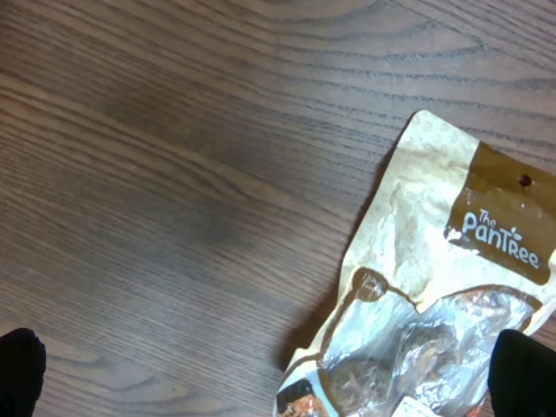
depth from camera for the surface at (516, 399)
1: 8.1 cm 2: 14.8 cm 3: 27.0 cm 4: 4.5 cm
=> 1
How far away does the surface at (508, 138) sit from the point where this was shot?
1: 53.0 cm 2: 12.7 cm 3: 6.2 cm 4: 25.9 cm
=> 4
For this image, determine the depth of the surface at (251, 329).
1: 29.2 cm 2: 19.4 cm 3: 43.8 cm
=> 1
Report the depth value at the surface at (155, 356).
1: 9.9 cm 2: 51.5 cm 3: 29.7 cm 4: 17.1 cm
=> 3
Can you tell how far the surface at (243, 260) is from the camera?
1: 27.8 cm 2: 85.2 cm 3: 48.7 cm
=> 1
